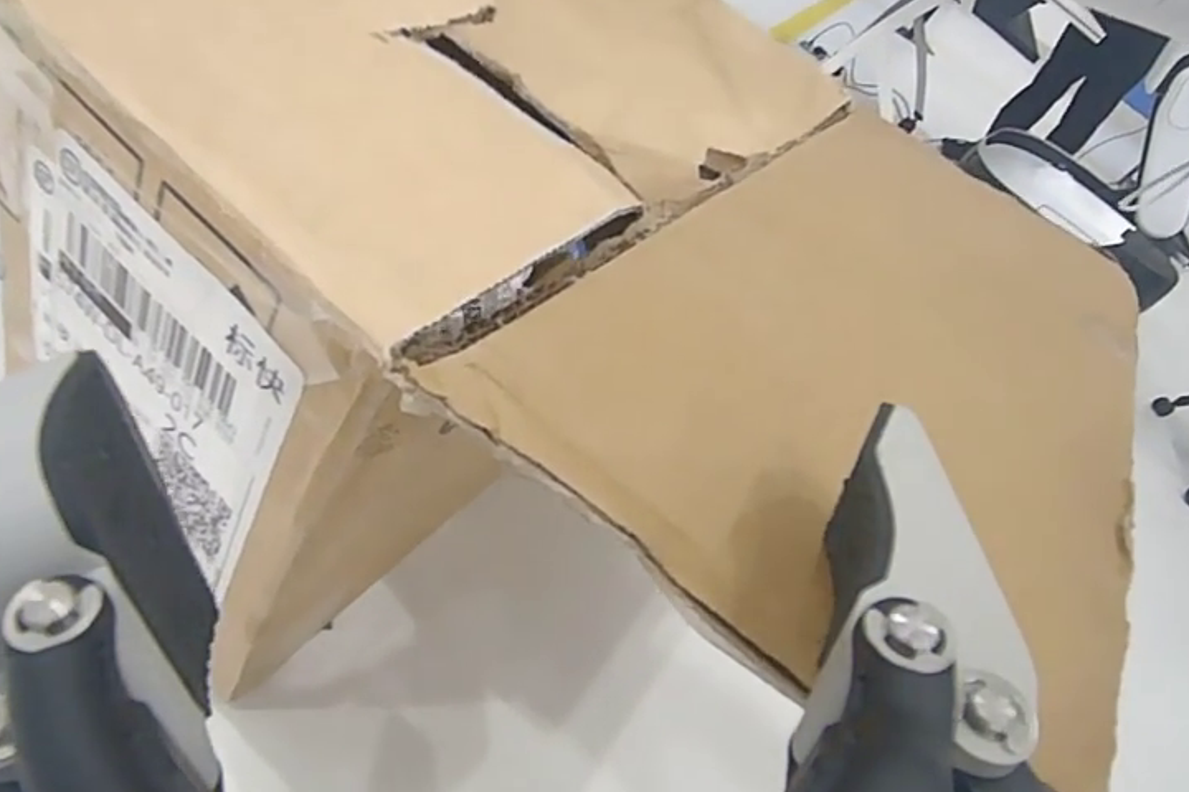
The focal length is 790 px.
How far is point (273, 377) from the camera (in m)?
0.149
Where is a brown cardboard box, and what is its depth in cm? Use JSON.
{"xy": [392, 137], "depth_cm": 16.3}
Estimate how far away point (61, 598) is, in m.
0.077
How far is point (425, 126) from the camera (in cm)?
17.0
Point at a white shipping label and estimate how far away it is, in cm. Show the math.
Location: (208, 385)
Edge pixels: (30, 175), (263, 489)
Span in pixels = √((263 − 30)² + (489 − 175)²) = 391 px
Physical span ≈ 8.6 cm
Distance from the camera = focal length × physical span ÷ span in pixels = 790 × 8.6 ÷ 391 = 17.4 cm
